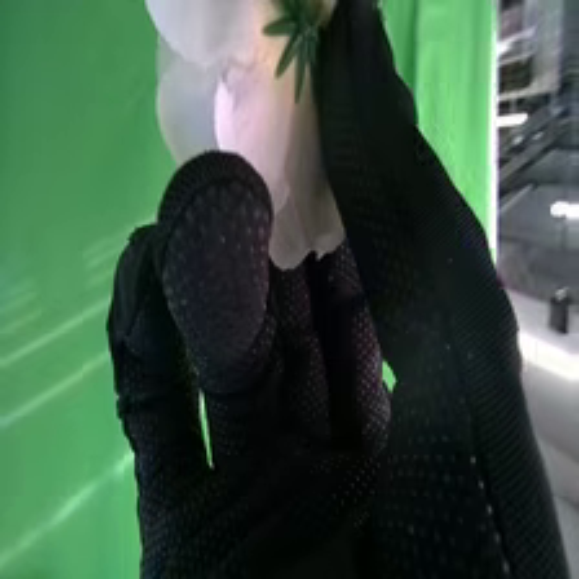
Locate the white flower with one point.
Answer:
(252, 109)

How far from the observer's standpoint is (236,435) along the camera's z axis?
0.087 m

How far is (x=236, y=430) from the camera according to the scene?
8.7 cm

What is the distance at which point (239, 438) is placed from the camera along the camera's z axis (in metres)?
0.087
